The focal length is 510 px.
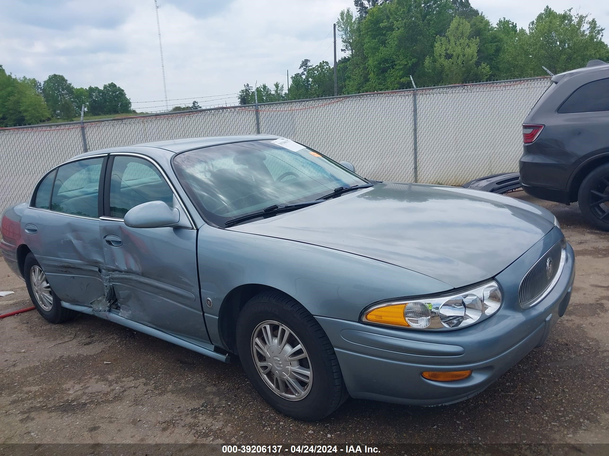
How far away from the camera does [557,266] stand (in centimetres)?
305

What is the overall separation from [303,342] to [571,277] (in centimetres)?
170

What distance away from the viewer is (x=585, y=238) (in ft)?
19.5

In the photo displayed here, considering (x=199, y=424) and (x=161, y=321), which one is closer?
(x=199, y=424)

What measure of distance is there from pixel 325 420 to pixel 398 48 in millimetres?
66752

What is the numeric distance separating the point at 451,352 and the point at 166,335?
2.06 metres

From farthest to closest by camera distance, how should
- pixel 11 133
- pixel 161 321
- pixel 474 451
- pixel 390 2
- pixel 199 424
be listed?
1. pixel 390 2
2. pixel 11 133
3. pixel 161 321
4. pixel 199 424
5. pixel 474 451

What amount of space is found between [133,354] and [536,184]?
5.07 meters

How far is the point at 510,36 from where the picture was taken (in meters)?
70.9

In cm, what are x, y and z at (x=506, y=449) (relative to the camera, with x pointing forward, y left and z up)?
(243, -97, -106)

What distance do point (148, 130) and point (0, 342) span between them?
5.54m

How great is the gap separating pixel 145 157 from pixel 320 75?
76.5m

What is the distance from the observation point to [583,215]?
6195mm

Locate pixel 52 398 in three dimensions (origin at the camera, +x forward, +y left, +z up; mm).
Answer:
(3402, 1686, -1142)

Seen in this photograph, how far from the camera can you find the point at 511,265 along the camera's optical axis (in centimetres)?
253

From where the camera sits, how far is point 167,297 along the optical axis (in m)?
3.32

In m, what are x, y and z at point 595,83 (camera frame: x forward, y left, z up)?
(5.98, -3.43, 1.71)

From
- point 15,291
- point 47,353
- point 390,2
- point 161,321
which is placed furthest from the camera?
point 390,2

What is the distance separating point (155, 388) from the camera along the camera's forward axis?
3393mm

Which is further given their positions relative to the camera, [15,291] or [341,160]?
[341,160]

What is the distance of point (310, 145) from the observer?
10008mm

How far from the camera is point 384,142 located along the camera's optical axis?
1027 centimetres

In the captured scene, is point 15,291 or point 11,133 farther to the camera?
point 11,133
